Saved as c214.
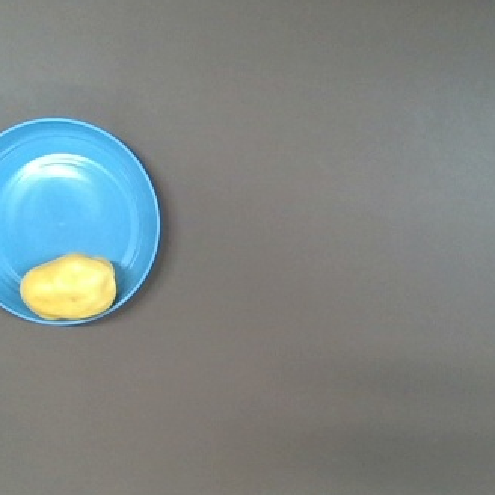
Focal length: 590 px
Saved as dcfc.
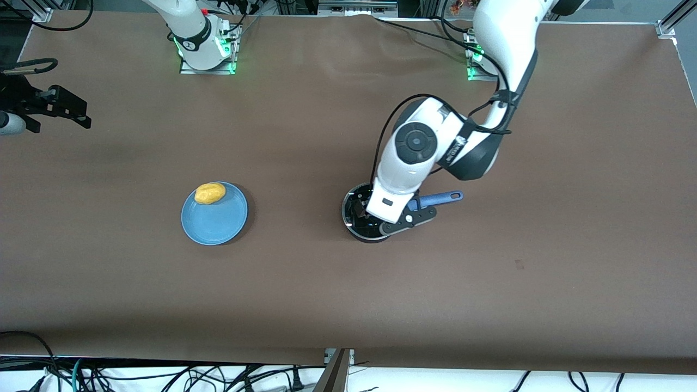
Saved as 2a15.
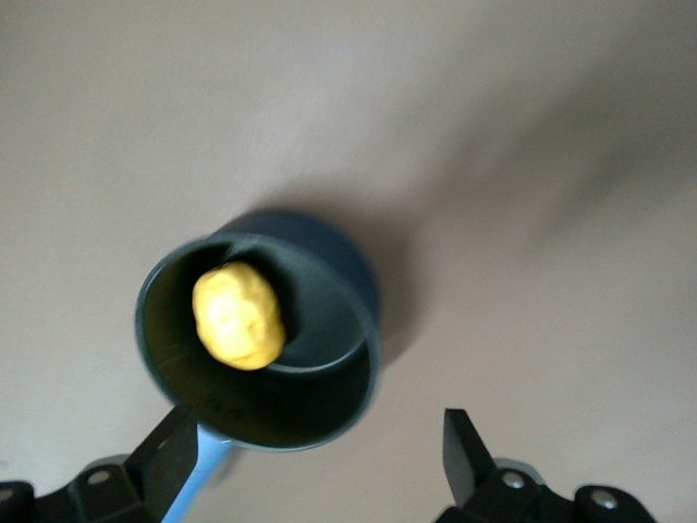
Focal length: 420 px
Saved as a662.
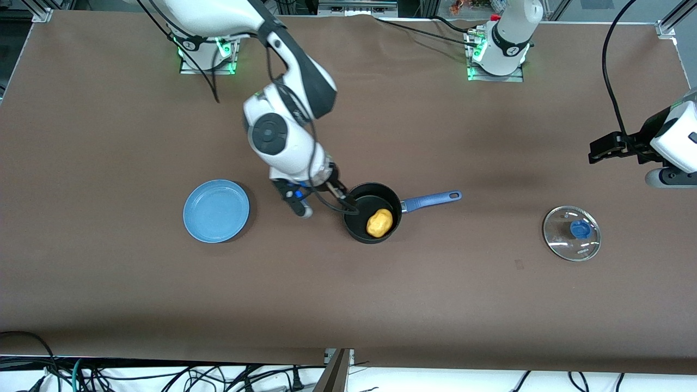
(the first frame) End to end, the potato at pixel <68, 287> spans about 3.6 inches.
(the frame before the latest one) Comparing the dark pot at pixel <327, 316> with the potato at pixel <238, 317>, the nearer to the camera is the potato.
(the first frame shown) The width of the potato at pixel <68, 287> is 2.4 inches.
